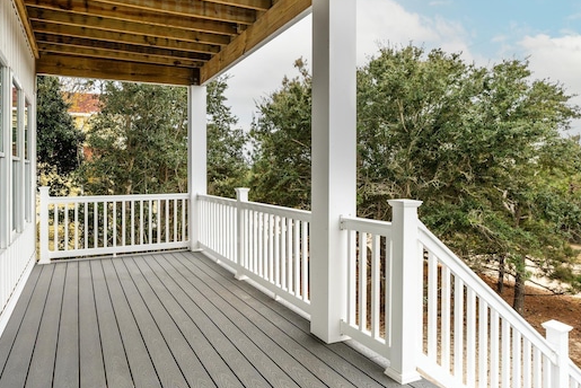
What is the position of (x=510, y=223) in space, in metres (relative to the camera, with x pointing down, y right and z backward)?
(0.58, 4.18, -8.17)

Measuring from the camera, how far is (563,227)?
26.8 ft

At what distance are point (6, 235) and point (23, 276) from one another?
1391 mm

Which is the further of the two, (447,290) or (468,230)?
(468,230)

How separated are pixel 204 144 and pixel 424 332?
6289 mm

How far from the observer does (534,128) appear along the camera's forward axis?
794 centimetres

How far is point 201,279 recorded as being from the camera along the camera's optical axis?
472 centimetres

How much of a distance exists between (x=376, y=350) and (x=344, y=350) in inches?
10.0

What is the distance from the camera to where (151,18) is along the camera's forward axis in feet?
14.2

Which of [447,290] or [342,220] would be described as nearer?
[447,290]

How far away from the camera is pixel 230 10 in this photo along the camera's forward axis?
428 cm

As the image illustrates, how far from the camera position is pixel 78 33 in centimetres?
468

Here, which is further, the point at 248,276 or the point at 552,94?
the point at 552,94

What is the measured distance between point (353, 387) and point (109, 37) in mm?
4517

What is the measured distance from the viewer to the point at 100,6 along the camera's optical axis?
4.06m

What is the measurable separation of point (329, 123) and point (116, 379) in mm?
2102

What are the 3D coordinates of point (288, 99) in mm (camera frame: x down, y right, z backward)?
(-2243, -64, -10150)

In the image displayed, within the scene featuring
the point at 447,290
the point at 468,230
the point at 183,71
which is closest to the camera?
the point at 447,290

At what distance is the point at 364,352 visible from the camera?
2.80 metres

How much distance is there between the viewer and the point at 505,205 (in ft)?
27.0

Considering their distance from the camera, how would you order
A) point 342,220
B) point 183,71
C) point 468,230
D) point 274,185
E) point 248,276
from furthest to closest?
point 274,185, point 468,230, point 183,71, point 248,276, point 342,220

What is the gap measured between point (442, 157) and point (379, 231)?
617 centimetres

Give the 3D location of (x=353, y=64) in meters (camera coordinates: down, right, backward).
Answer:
(-0.92, 0.45, -3.05)
